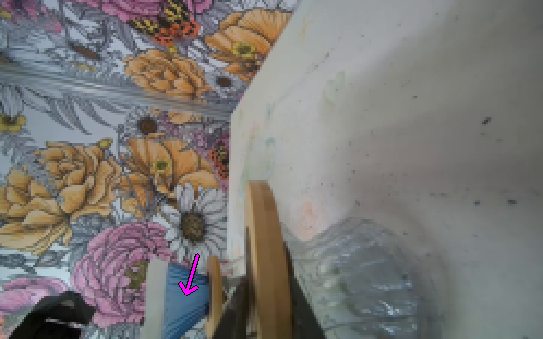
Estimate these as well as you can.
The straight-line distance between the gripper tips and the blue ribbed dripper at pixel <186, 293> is 194 mm.
